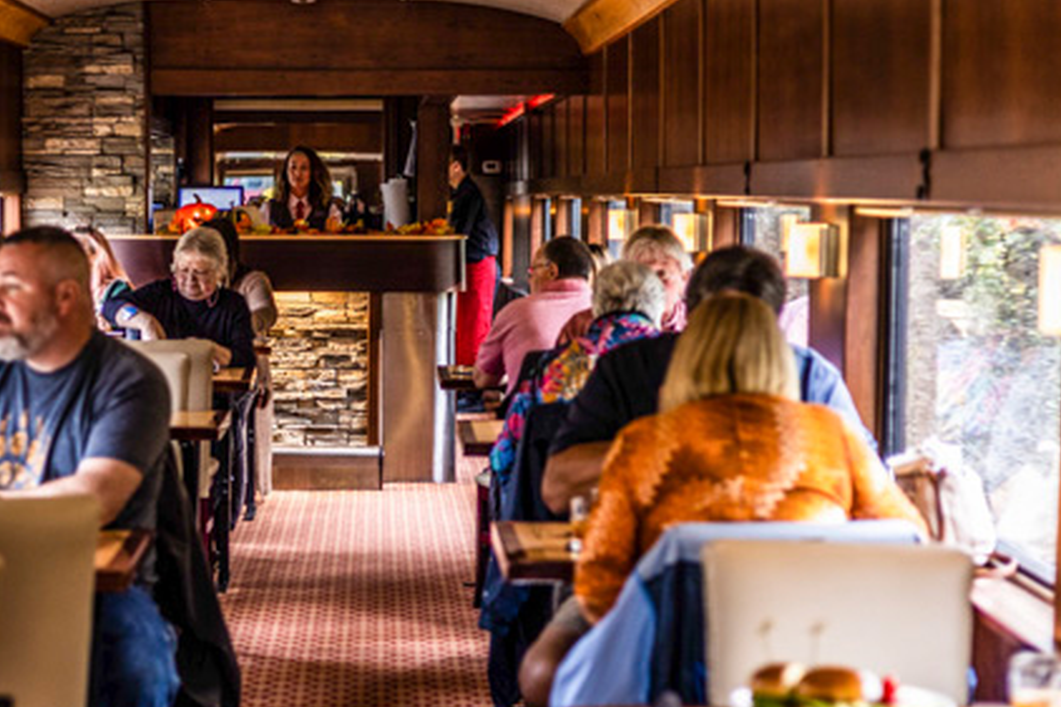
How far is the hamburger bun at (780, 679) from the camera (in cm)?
310.7
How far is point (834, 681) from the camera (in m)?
3.057
